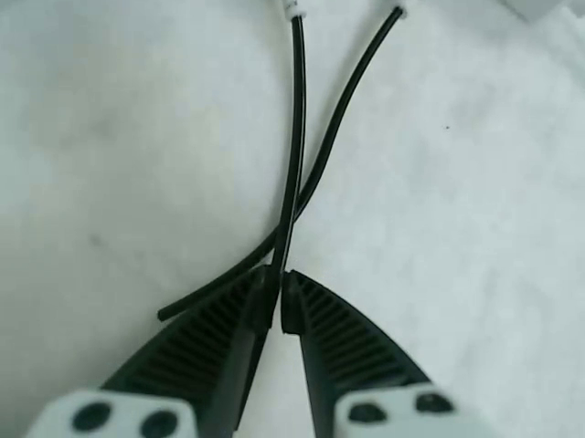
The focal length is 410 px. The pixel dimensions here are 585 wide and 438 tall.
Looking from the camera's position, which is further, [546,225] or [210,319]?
[546,225]

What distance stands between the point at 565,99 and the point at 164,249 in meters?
0.143

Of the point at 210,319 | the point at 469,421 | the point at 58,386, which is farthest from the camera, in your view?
the point at 58,386

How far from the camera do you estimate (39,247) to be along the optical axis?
130mm

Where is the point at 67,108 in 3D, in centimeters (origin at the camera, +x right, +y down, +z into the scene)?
(-7.2, -3.4, 13.6)

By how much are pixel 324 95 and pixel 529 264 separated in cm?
8.7

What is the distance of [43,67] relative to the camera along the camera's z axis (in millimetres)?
137

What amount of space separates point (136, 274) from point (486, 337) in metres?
0.113

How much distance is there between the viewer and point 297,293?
0.114 m

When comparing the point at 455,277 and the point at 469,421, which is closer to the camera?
the point at 469,421

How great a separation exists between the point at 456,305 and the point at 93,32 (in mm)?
149

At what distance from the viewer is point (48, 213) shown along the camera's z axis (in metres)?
0.131

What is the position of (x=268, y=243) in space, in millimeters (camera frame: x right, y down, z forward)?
(-6, 10, 135)

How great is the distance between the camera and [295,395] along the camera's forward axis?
0.429ft

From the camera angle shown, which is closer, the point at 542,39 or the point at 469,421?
the point at 469,421

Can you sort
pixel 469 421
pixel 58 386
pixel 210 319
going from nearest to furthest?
pixel 469 421 → pixel 210 319 → pixel 58 386

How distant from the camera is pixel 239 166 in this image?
135 millimetres

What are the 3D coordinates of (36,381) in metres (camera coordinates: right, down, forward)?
(-0.077, 0.052, 0.128)

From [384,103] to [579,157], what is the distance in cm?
6.8

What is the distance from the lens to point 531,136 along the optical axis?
14.0 centimetres

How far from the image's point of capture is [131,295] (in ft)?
0.428

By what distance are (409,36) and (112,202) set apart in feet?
0.367

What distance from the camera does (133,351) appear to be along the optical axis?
0.431 ft
